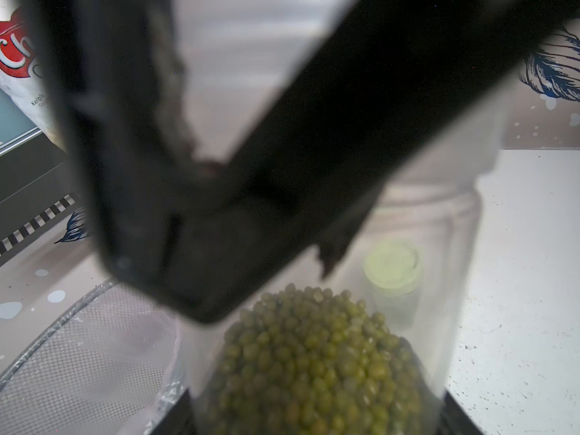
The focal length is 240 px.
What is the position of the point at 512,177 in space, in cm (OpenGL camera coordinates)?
(44.1, 7.5, -45.0)

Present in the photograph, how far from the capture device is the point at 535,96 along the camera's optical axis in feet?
1.54

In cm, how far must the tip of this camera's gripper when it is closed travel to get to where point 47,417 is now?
32.8

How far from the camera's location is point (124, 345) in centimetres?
31.0

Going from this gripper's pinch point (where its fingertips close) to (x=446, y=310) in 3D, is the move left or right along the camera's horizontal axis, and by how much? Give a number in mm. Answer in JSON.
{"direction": "right", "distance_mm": 226}

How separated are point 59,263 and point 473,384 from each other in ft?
2.32

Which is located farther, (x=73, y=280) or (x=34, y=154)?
(x=73, y=280)

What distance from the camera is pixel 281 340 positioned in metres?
0.17

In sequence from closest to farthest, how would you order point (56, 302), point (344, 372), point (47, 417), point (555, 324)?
point (344, 372) → point (47, 417) → point (555, 324) → point (56, 302)

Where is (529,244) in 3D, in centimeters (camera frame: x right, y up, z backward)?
(37.7, -4.0, -35.7)

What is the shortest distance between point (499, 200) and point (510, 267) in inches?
5.61

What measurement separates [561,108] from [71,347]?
87.6cm

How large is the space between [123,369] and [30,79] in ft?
1.34

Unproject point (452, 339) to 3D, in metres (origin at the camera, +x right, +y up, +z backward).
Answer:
(0.222, -0.155, -0.320)

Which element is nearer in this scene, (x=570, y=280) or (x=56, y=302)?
(x=570, y=280)

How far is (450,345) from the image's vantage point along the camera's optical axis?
1.036 feet

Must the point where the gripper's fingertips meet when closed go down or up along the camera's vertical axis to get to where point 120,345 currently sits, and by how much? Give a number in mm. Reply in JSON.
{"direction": "down", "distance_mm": 93}

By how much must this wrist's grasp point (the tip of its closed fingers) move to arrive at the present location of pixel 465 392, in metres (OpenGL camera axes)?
(0.208, -0.150, -0.190)

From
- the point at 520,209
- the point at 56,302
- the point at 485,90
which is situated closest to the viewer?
the point at 485,90

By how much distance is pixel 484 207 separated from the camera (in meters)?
0.43

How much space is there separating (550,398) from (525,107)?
1.728ft

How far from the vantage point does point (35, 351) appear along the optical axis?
0.876 ft

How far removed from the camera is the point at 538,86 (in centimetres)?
45.7

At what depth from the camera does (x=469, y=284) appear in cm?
36.1

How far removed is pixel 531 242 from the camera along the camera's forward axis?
1.170 ft

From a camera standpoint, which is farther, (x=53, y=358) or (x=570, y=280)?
(x=570, y=280)

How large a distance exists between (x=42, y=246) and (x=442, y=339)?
0.69 m
